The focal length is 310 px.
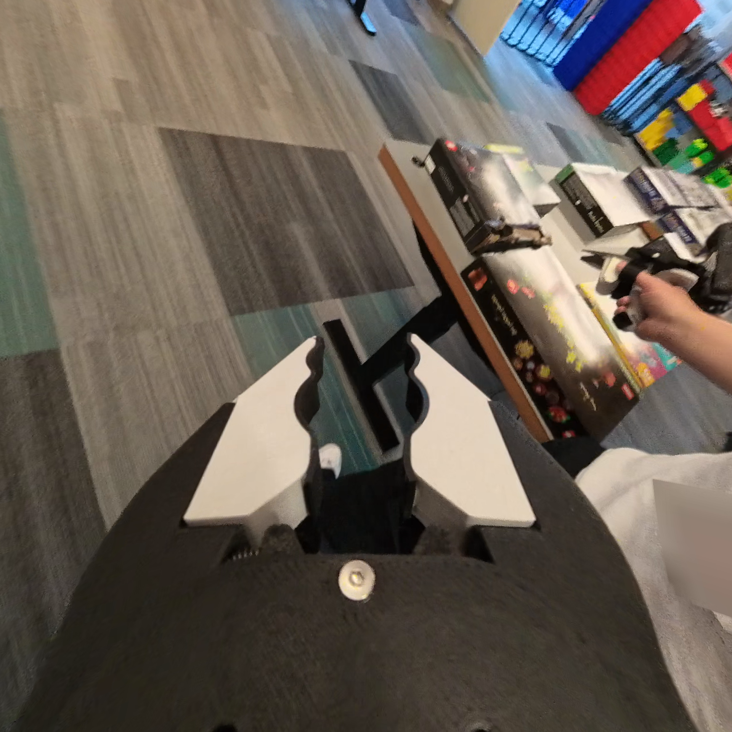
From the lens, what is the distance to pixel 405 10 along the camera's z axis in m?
3.015

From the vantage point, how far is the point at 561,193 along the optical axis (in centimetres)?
103.9

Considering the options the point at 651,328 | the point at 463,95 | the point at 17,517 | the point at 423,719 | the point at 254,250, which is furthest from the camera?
the point at 463,95

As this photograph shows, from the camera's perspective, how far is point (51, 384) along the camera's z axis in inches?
32.33

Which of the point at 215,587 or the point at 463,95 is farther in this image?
the point at 463,95

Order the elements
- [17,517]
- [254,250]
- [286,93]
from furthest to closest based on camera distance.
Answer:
[286,93]
[254,250]
[17,517]

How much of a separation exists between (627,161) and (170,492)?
6.807m

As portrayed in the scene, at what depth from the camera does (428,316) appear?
79.5 centimetres

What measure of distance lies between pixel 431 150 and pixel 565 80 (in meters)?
6.248

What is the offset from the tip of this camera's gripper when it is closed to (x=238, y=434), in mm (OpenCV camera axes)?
(-34, 33, -70)

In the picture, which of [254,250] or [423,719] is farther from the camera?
[254,250]

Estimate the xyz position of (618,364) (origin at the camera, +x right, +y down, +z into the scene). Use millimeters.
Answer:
(524, -4, 637)

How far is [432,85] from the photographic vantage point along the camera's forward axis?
261.8 centimetres

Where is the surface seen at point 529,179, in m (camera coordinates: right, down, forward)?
(0.446, -0.509, 0.839)

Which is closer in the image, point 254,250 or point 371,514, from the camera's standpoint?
point 371,514

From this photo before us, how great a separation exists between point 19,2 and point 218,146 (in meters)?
0.864

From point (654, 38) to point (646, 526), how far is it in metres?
6.948

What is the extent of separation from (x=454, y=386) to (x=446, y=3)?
5176 millimetres

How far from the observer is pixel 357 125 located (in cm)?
190.8

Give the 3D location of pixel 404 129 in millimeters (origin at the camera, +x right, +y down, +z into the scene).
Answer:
(267, -1646, 2141)

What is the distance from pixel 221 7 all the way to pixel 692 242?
8.986 ft

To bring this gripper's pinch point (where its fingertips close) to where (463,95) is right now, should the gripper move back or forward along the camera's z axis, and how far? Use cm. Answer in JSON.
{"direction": "forward", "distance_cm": 267.4}

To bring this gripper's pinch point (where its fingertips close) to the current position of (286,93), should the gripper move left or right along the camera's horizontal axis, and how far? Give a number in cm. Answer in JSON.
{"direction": "left", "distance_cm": 44.5}

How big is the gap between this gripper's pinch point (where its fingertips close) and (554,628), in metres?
0.123

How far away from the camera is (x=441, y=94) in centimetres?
262.8

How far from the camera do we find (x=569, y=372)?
54.5 centimetres

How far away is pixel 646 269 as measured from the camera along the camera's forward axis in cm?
45.6
